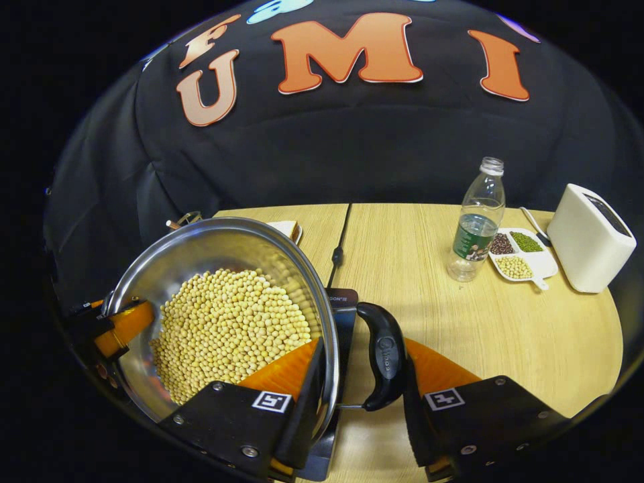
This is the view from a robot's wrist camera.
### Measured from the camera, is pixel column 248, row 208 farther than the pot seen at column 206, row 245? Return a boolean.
True

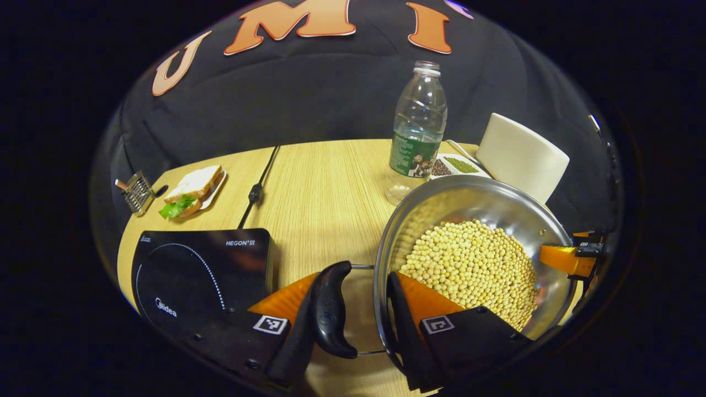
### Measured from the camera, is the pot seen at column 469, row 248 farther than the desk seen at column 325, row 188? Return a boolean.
False

